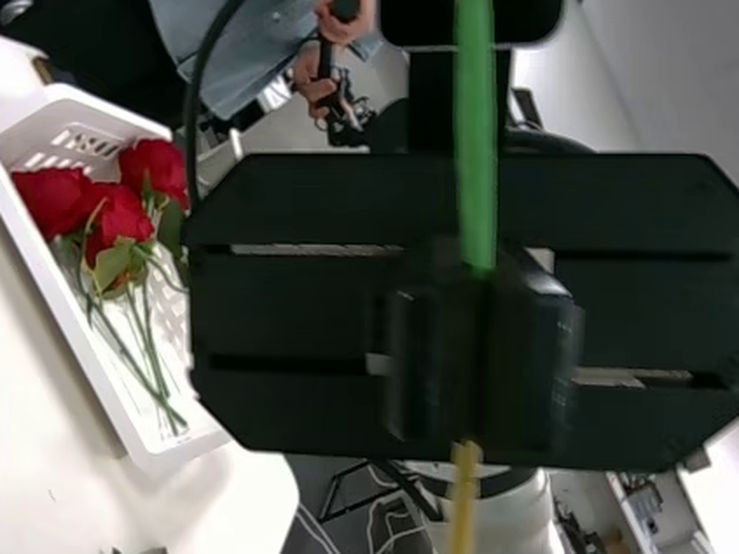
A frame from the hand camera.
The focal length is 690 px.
Query: For my lab report, what is the width of the red flower at (53, 200)? Report lengths in centimetres. Roughly is fine.
Result: About 7 centimeters, judging by the image.
Query: At what distance from the camera does the red flower at (53, 200) appear? Report lengths in centimetres. Roughly is fine.
Result: The camera is 64 centimeters from the red flower at (53, 200).
